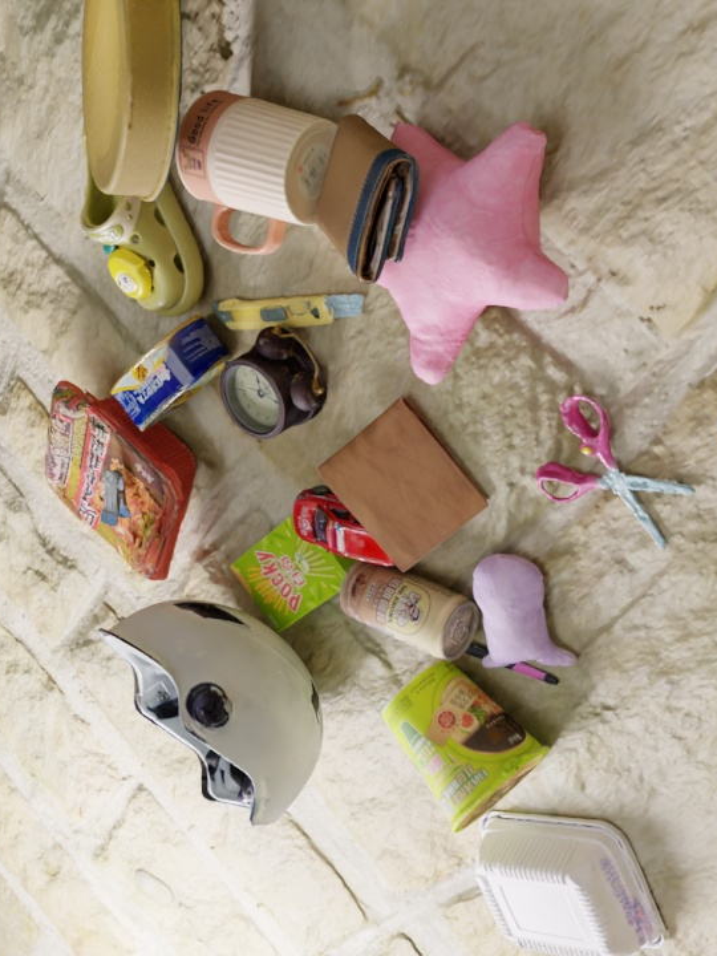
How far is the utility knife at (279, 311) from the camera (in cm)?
103.2
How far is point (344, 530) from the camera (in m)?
1.046
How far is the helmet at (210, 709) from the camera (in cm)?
122.6
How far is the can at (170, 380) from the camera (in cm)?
112.3
